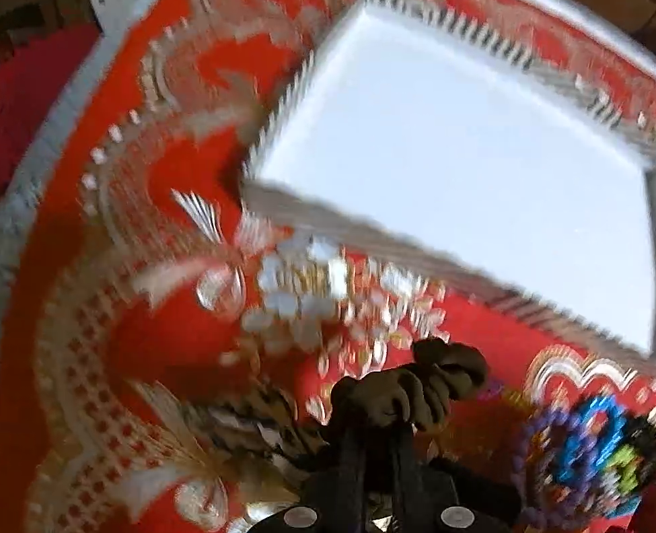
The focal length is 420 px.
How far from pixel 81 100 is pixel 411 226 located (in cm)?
24.2

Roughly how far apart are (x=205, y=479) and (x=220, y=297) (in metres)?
0.090

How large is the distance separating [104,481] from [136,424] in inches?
1.35

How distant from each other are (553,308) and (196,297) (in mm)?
187

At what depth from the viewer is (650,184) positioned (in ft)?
1.011

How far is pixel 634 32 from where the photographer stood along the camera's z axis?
714 millimetres

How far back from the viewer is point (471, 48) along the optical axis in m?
0.304

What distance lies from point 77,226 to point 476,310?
0.774 feet

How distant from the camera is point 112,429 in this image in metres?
0.170

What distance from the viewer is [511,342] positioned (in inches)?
8.85

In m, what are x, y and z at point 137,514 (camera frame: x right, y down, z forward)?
(-0.096, 0.112, 0.157)

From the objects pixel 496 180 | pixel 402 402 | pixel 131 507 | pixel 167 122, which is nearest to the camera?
pixel 402 402

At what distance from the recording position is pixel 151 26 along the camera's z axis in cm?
27.1

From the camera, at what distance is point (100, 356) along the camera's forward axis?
182 millimetres

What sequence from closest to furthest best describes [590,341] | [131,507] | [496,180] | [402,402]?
1. [402,402]
2. [131,507]
3. [590,341]
4. [496,180]

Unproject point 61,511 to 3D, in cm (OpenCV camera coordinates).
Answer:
(-14.0, 11.2, 14.8)

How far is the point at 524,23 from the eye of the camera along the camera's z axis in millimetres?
380

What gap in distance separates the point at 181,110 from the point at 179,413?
183 millimetres

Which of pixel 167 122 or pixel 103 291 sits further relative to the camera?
pixel 167 122

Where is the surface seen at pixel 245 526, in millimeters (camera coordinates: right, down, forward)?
(-43, 119, 164)

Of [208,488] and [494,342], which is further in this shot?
[494,342]

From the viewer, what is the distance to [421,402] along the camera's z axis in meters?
0.122

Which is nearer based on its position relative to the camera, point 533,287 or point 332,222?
point 332,222
